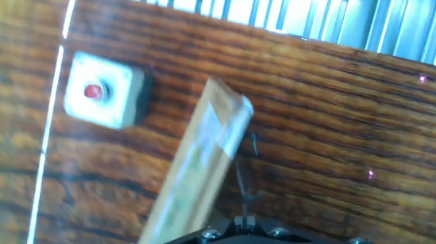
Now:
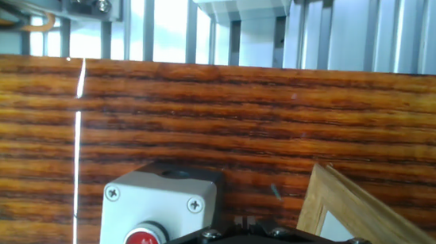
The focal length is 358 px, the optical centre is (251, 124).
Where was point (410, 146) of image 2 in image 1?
[268, 75]
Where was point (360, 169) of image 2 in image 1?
[237, 85]
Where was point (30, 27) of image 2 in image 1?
out of view
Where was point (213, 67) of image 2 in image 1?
[157, 7]
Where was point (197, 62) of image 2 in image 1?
[147, 1]
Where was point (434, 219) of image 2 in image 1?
[276, 121]
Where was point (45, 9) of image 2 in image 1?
out of view
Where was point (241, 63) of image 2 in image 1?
[175, 6]
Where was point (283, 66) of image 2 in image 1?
[201, 12]
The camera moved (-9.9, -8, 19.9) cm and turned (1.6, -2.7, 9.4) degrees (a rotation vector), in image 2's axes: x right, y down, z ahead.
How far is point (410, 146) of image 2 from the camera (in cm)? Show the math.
In image 1: (268, 75)
Lens distortion: small
Without the rotation = (268, 75) rotated by (-1.6, 2.7, -9.4) degrees = (277, 81)
Disparity in x = 277 − 410 = -133 px
Pixels from centre = 277 − 251 = 26 px
Depth = (focal length × move right − pixels from centre × move ahead) / disparity = (358 × (-9.9) − 26 × 19.9) / (-133) = (-3544.2 − 517.4) / (-133) = -4061.6 / (-133) = 30.5 cm
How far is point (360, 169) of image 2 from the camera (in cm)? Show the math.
In image 1: (237, 85)
Lens distortion: small
Without the rotation = (237, 85) rotated by (-1.6, 2.7, -9.4) degrees = (248, 97)
Disparity in x = 248 − 360 = -112 px
Pixels from centre = 248 − 251 = -3 px
Depth = (focal length × move right − pixels from centre × move ahead) / disparity = (358 × (-9.9) − (-3) × 19.9) / (-112) = (-3544.2 − (-59.7)) / (-112) = -3484.5 / (-112) = 31.1 cm
